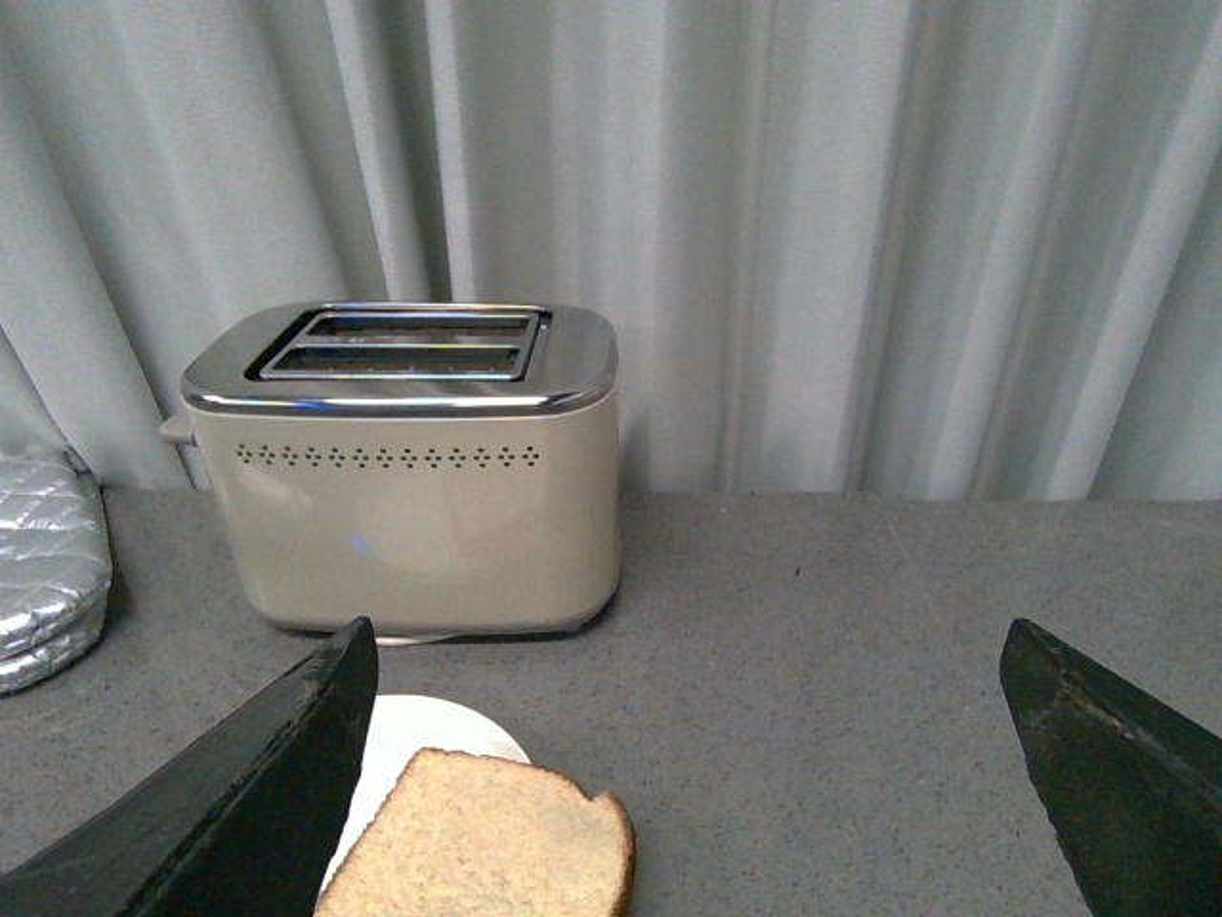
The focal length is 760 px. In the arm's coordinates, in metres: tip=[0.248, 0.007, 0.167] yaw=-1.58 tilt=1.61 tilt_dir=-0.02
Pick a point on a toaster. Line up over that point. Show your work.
Toaster: pixel (409, 457)
Spot straight below the gripper: below the picture
Error right in the picture ≈ -0.122 m
Error up in the picture ≈ 0.296 m
Picture right, in the arm's axes = (cos(yaw), sin(yaw)) = (cos(-1.58), sin(-1.58)) = (-0.009, -1.000)
Picture up, in the arm's axes = (-sin(yaw), cos(yaw)) = (1.000, -0.009)
Move = error right × picture right + error up × picture up = -0.122 × (-0.009, -1.000) + 0.296 × (1.000, -0.009) = (0.297, 0.119) m
Goal = tip + move = (0.248, 0.007) + (0.297, 0.119) = (0.545, 0.126) m
Distance to move = √(0.297² + 0.119²) = 0.320 m
Lined up already (within 0.02 m)? 0.320 ≥ 0.02, so no
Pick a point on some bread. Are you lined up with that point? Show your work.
Bread: pixel (472, 835)
Spot straight below the gripper: below the picture
Error right in the picture ≈ -0.080 m
Error up in the picture ≈ 0.159 m
Picture right, in the arm's axes = (cos(yaw), sin(yaw)) = (cos(-1.58), sin(-1.58)) = (-0.009, -1.000)
Picture up, in the arm's axes = (-sin(yaw), cos(yaw)) = (1.000, -0.009)
Move = error right × picture right + error up × picture up = -0.080 × (-0.009, -1.000) + 0.159 × (1.000, -0.009) = (0.160, 0.079) m
Goal = tip + move = (0.248, 0.007) + (0.160, 0.079) = (0.408, 0.086) m
Distance to move = √(0.160² + 0.079²) = 0.178 m
Lined up (within 0.02 m)? 0.178 ≥ 0.02, so no
